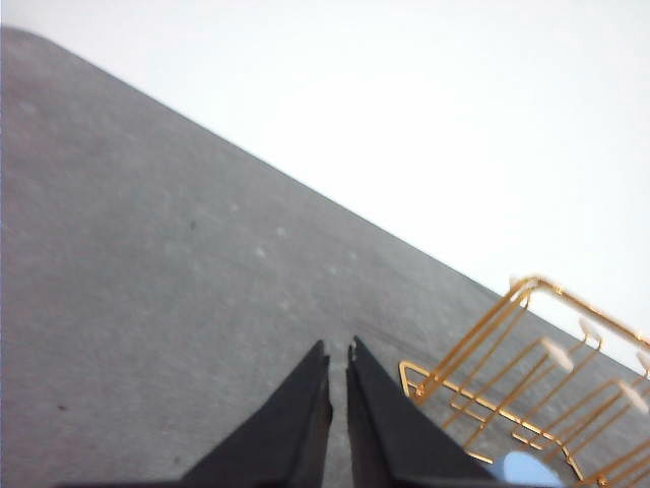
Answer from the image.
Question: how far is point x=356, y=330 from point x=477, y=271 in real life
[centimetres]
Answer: 40.2 centimetres.

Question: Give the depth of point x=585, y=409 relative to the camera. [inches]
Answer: 25.9 inches.

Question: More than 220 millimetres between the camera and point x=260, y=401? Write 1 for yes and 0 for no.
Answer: 1

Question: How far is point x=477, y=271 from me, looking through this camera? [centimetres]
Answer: 82.6 centimetres.

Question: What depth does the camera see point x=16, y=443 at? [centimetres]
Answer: 23.8 centimetres.

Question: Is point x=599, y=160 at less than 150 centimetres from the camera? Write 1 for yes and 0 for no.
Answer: 1

